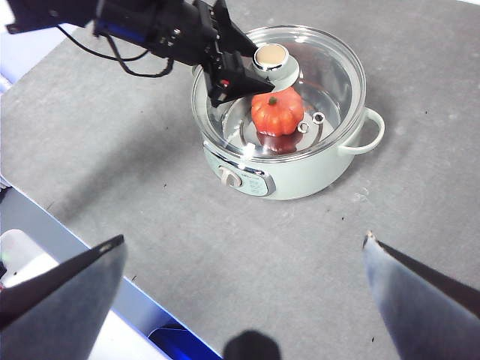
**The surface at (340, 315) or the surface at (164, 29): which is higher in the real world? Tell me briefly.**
The surface at (164, 29) is higher.

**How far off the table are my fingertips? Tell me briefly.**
The tips are 0.367 m up.

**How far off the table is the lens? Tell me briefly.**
The camera is at 0.496 m.

